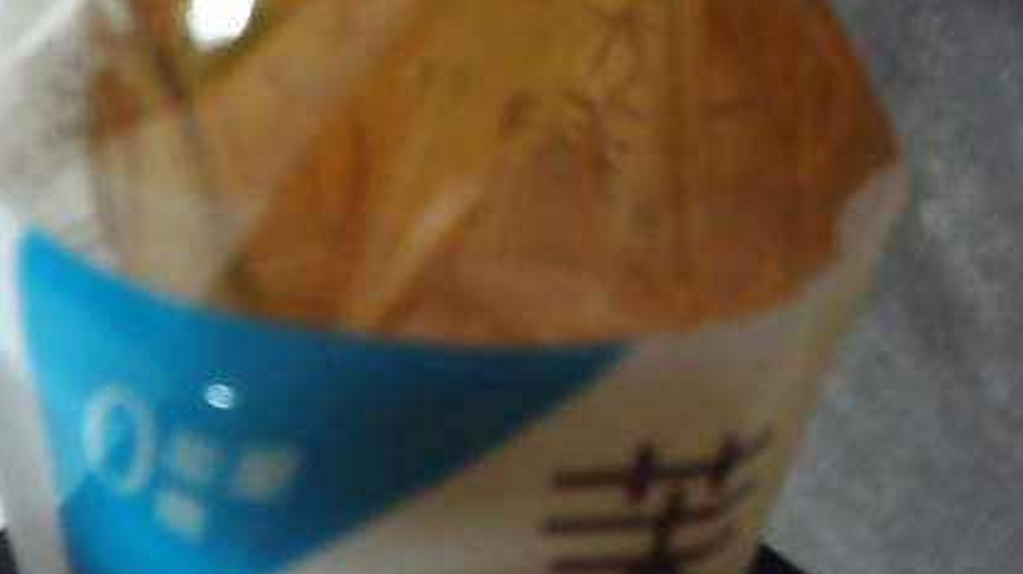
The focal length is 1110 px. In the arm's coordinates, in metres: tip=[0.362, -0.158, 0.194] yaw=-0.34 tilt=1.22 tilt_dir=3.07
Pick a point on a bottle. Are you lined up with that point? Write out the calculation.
Bottle: at (457, 114)
Going straight down, the gripper lands at: (373, 483)
Offset right in the picture ≈ -0.138 m (measured in the arm's xy plane; from this camera angle, the point appears right of the landing spot)
Offset up in the picture ≈ -0.042 m (measured in the arm's xy plane; from this camera angle, the point appears above the landing spot)
Picture right, in the arm's axes = (cos(yaw), sin(yaw)) = (cos(-0.34), sin(-0.34)) = (0.943, -0.333)
Picture up, in the arm's axes = (-sin(yaw), cos(yaw)) = (0.333, 0.943)
Move = offset right × picture right + offset up × picture up = -0.138 × (0.943, -0.333) + (-0.042) × (0.333, 0.943) = (-0.144, 0.006) m
New position = tip + move = (0.362, -0.158) + (-0.144, 0.006) = (0.218, -0.152) m
Distance to move = √((-0.144)² + 0.006²) = 0.144 m
Lined up (within 0.02 m)? 0.144 ≥ 0.02, so no
